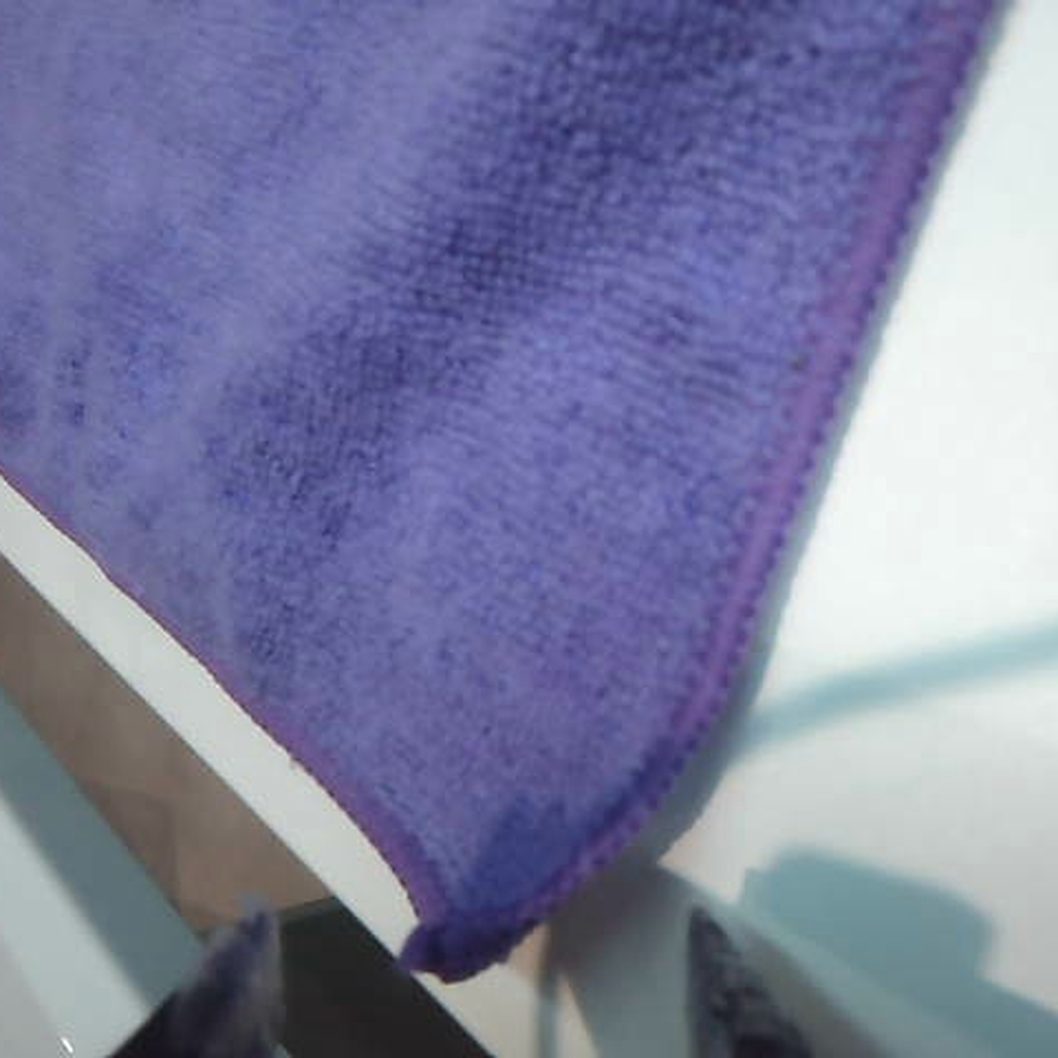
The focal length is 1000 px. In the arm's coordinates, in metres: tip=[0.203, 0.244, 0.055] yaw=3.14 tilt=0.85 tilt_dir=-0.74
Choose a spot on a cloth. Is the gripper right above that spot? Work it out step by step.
Cloth: pixel (463, 380)
Spot straight below the gripper: (596, 871)
Offset right in the picture ≈ -0.020 m
Offset up in the picture ≈ 0.054 m
Picture right, in the arm's axes = (cos(yaw), sin(yaw)) = (cos(3.14), sin(3.14)) = (-1.000, 0.002)
Picture up, in the arm's axes = (-sin(yaw), cos(yaw)) = (-0.002, -1.000)
Move = offset right · picture right + offset up · picture up = -0.020 · (-1.000, 0.002) + 0.054 · (-0.002, -1.000) = (0.020, -0.054) m
Goal = tip + move = (0.203, 0.244) + (0.020, -0.054) = (0.223, 0.190) m
Length of the move = √(0.020² + (-0.054)²) = 0.058 m
Lined up (within 0.02 m)? 0.058 ≥ 0.02, so no
